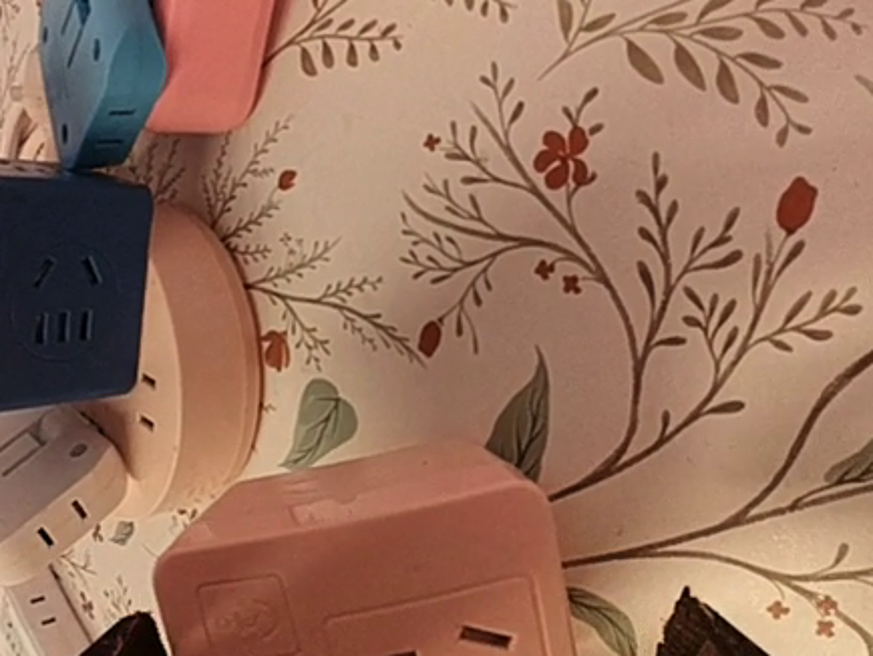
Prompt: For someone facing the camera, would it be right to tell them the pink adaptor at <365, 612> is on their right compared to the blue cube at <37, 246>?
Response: No.

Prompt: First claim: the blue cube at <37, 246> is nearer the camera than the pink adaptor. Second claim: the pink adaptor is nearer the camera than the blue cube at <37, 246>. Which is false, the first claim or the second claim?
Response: The first claim.

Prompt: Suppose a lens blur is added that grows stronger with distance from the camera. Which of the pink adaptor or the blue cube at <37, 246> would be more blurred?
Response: The blue cube.

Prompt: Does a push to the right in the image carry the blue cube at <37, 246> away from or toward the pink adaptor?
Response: Toward.

